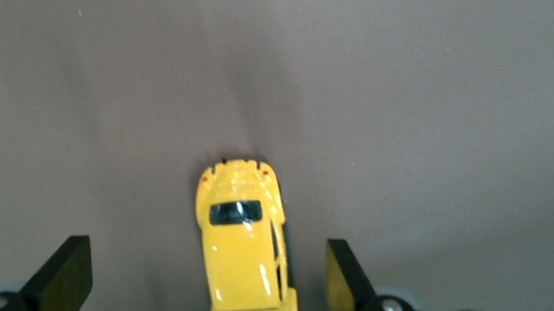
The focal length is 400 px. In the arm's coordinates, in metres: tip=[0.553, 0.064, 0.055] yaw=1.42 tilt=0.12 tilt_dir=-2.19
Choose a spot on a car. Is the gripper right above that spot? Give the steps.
Car: at (243, 265)
Spot straight below the gripper: (221, 222)
Gap right in the image ≈ 0.010 m
Gap up in the image ≈ -0.021 m
Image right, in the arm's axes = (cos(yaw), sin(yaw)) = (cos(1.42), sin(1.42)) = (0.150, 0.989)
Image up, in the arm's axes = (-sin(yaw), cos(yaw)) = (-0.989, 0.150)
Move = gap right × image right + gap up × image up = 0.010 × (0.150, 0.989) + (-0.021) × (-0.989, 0.150) = (0.022, 0.007) m
Target = tip + move = (0.553, 0.064) + (0.022, 0.007) = (0.575, 0.071) m
Distance to move = √(0.022² + 0.007²) = 0.023 m
Lined up (within 0.02 m)? 0.023 ≥ 0.02, so no
